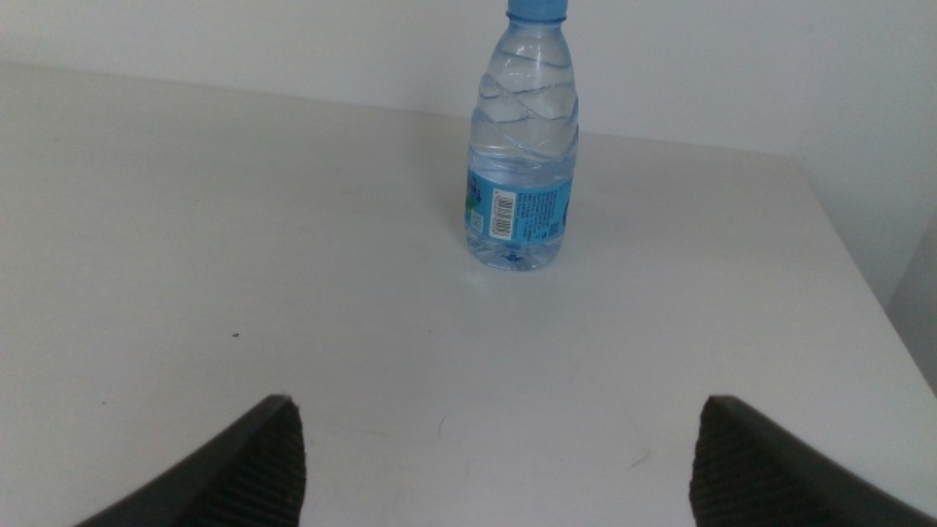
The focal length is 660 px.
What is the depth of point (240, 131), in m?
0.575
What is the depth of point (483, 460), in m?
0.300
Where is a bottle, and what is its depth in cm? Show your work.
Pixel: (524, 126)
Endpoints: (472, 128), (577, 139)
Size in the image = sqrt((577 - 472)**2 + (139 - 128)**2) = 106 px
True size ~ 6.2 cm
Distance from the camera = focal length * true size / size in the image = 660 * 6.2 / 106 = 38.6 cm
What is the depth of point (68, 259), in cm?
40.4
